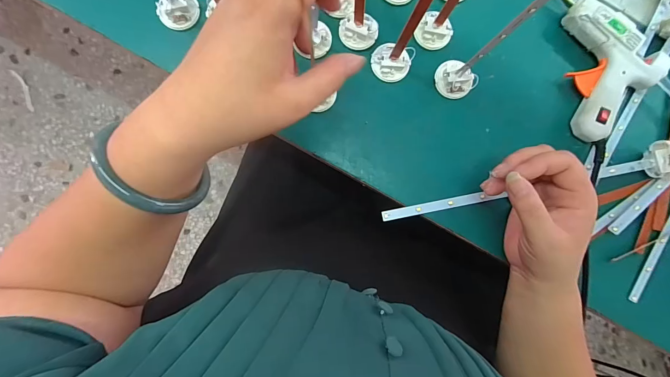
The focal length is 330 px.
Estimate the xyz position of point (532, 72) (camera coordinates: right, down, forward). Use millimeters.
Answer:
(206, -121, 342)

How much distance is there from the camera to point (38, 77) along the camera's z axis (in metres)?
1.00

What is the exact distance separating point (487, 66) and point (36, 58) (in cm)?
128.3

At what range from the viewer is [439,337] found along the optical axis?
234 mm

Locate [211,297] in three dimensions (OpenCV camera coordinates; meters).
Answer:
(-0.073, 0.063, 0.195)

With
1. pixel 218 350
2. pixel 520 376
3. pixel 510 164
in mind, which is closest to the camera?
pixel 218 350

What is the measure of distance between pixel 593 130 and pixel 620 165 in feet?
0.17

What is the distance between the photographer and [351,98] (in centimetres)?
33.4

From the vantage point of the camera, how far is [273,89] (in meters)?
0.18

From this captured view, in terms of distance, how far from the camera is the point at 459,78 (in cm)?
32.2

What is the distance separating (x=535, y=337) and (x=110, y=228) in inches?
13.89

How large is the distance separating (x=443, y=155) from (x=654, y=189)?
8.52 inches

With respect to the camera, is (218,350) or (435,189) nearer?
(218,350)

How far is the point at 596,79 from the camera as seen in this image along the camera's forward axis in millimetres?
327

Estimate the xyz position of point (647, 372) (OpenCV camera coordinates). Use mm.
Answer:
(980, 574, 1044)

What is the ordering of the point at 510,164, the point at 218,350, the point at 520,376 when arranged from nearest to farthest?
the point at 218,350
the point at 510,164
the point at 520,376

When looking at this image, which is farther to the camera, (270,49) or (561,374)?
(561,374)

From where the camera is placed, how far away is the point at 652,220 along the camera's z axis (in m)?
0.34

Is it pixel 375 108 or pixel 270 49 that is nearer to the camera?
pixel 270 49

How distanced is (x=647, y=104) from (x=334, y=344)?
40.3 centimetres

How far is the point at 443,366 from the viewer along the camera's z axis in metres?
0.21

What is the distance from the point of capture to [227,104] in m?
0.17

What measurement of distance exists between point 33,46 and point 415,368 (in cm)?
135.8
